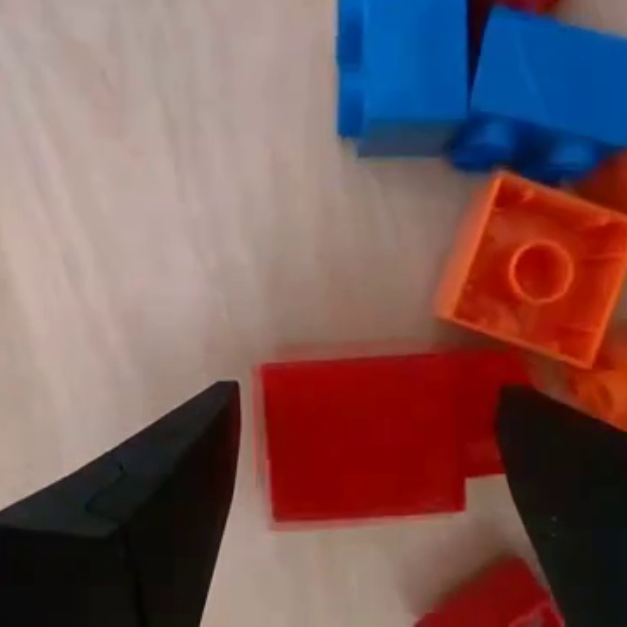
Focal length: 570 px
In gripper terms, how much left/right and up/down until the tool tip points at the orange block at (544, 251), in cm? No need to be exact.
Move 4 centimetres to the right and 3 centimetres up to align with the orange block at (544, 251).

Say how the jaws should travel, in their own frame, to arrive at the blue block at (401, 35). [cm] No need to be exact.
1 centimetre to the right, 7 centimetres up and 2 centimetres forward.

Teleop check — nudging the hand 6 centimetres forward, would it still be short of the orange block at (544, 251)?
no

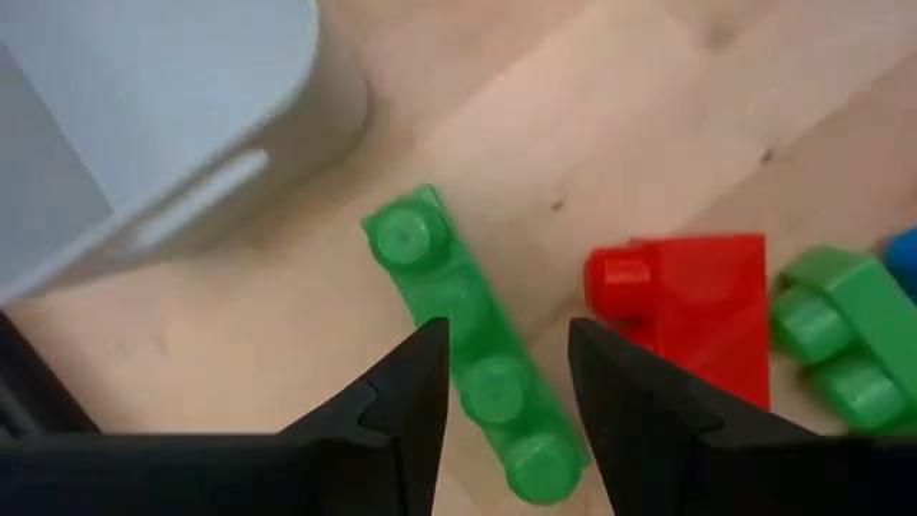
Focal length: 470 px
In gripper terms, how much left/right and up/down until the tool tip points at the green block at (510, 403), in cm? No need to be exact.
Move 1 centimetre to the right and 4 centimetres down to align with the green block at (510, 403).

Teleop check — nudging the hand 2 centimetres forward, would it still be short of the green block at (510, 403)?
yes

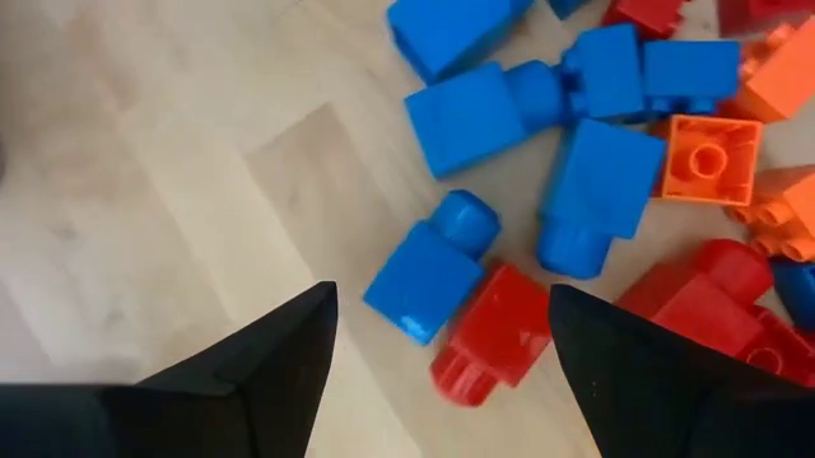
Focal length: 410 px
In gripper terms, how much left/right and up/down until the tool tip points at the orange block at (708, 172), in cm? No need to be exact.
Move 11 centimetres to the right and 2 centimetres up to align with the orange block at (708, 172).

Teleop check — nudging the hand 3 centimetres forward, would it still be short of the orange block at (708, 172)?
yes

